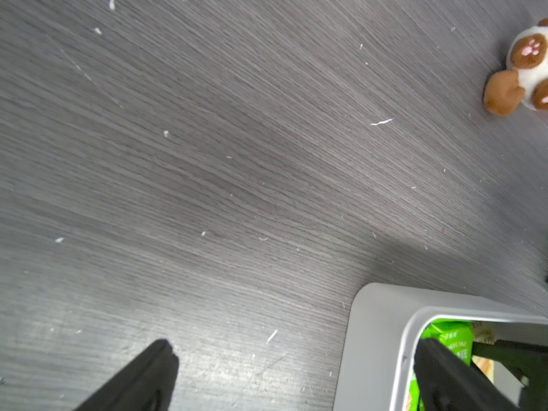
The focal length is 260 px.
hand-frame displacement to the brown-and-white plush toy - right: 24.7 cm; up: 8.1 cm; forward: 21.6 cm
